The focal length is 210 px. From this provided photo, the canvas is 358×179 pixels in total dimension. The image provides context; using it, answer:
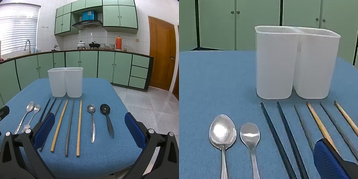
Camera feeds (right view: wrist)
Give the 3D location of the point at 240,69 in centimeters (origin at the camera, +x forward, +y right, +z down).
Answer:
(49.6, -6.6, -4.9)

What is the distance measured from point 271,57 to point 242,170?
0.619 feet

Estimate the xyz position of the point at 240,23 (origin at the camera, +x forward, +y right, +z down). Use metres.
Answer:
(1.978, -0.266, -0.661)

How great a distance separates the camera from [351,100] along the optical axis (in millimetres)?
396

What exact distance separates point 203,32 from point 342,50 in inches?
57.72

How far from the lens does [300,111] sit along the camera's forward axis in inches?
13.86

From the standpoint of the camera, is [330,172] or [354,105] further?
[354,105]

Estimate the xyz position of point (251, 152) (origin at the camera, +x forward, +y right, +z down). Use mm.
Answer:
(249, -19, 79)

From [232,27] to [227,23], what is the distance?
0.07 metres

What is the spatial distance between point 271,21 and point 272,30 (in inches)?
62.46

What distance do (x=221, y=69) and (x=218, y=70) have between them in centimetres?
1.3

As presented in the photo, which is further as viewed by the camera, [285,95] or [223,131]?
[285,95]

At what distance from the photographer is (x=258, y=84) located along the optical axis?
1.224 ft

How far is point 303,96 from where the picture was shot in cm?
38.8

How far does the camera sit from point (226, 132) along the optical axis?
26.0cm

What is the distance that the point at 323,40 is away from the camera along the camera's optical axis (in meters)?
0.34

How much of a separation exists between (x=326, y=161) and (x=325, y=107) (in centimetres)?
27.8

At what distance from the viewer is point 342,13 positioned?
1.65 meters

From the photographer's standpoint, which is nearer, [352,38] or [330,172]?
[330,172]

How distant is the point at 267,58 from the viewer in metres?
0.34

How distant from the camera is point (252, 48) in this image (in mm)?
2071

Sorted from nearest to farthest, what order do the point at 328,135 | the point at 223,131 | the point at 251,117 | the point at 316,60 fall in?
the point at 223,131, the point at 328,135, the point at 251,117, the point at 316,60

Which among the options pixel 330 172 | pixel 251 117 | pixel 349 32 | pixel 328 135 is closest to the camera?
pixel 330 172
